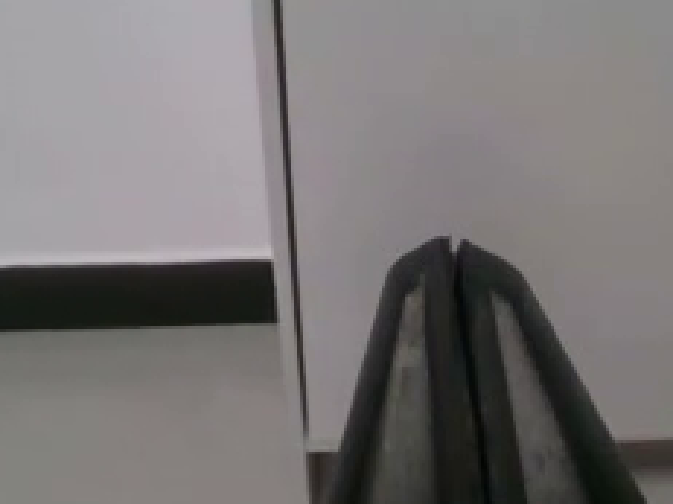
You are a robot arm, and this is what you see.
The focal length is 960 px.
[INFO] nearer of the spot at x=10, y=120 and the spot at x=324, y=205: the spot at x=324, y=205
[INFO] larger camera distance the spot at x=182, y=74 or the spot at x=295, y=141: the spot at x=182, y=74
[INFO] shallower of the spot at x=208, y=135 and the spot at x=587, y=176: the spot at x=587, y=176
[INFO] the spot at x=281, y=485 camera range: 29.0in
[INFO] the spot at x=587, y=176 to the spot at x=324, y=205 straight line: 5.1in
